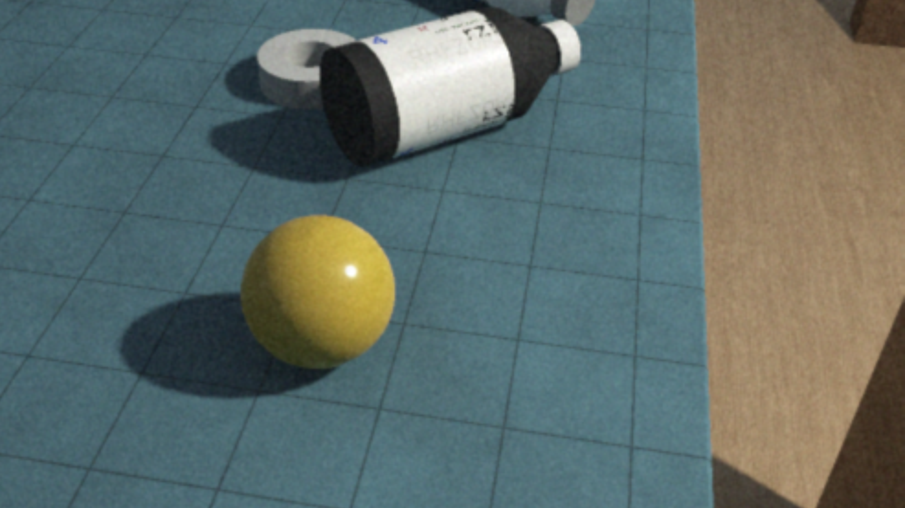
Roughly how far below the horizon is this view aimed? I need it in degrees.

40

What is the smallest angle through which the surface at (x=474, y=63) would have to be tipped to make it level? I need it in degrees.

48

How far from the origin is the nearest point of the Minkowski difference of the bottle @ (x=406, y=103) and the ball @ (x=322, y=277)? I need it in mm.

86

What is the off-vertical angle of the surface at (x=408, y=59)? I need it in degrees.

63

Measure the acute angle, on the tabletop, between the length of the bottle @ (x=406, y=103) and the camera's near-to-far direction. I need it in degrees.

57

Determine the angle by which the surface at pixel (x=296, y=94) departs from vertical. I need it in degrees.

0

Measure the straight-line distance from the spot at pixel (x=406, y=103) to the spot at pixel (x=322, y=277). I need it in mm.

152

